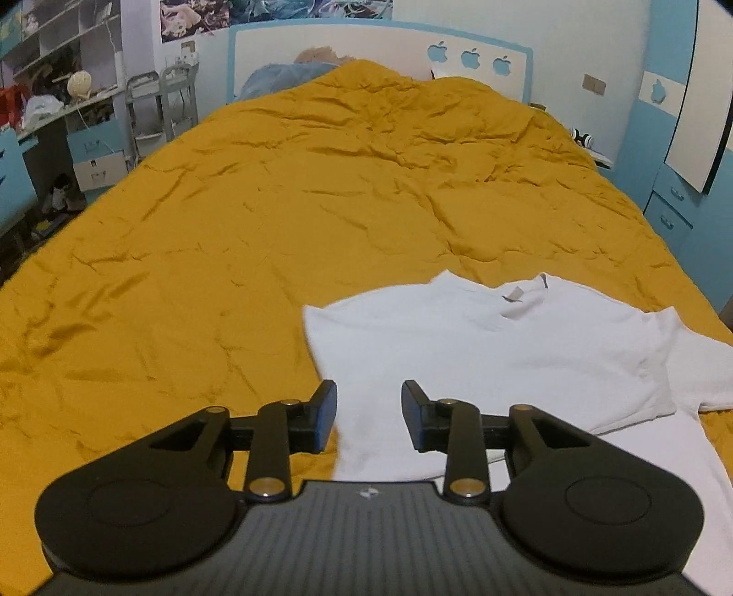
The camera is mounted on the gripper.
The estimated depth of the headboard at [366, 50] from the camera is 51.5 in.
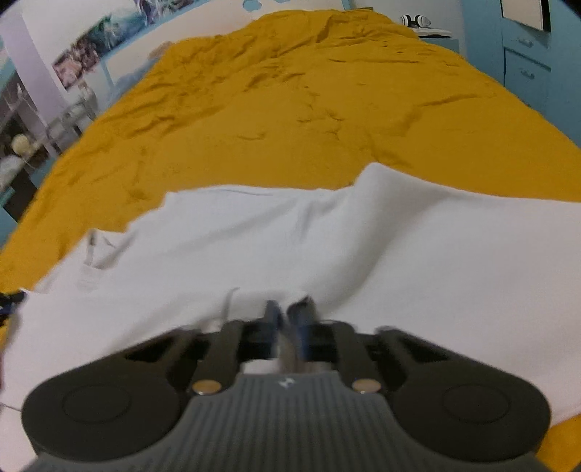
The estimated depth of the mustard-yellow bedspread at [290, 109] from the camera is 15.7 in.
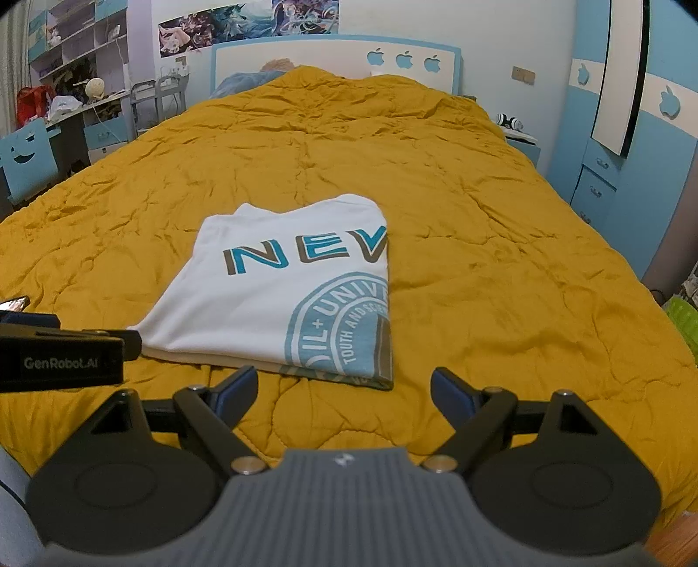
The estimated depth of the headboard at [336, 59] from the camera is 61.9 in.
